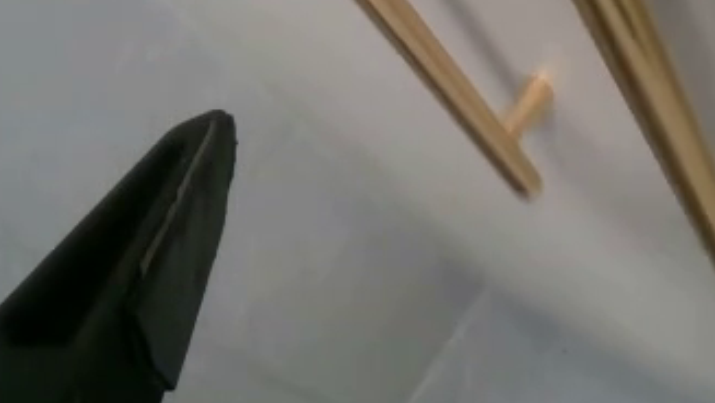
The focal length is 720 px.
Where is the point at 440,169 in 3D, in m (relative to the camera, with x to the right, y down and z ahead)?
(0.057, -0.022, 0.482)

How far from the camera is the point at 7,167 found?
1.783ft

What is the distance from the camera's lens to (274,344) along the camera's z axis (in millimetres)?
757

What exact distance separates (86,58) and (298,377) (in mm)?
409

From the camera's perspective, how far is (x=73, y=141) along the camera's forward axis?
0.562 metres

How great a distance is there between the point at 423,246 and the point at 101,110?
394mm

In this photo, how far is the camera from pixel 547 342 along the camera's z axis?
850mm

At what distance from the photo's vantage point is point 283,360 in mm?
774

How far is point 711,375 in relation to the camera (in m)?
0.474

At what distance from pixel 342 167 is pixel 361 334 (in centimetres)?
21.3

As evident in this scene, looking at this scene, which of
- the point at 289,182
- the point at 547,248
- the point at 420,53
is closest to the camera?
the point at 420,53

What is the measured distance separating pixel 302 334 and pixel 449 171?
1.191 ft

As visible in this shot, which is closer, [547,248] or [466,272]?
[547,248]

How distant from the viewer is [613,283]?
0.429m

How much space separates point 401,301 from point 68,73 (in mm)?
449

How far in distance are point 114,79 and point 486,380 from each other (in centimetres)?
55.8

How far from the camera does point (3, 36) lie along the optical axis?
50.5cm

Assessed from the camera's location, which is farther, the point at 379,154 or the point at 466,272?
the point at 466,272

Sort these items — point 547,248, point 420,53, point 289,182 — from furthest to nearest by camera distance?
point 289,182 > point 547,248 > point 420,53

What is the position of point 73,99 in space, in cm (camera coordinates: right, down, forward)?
(-20.5, -7.5, 55.0)

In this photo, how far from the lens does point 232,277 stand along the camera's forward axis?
0.696 meters

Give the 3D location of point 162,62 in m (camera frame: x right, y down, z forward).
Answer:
(-0.149, -0.109, 0.576)

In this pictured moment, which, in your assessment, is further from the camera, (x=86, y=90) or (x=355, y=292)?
(x=355, y=292)
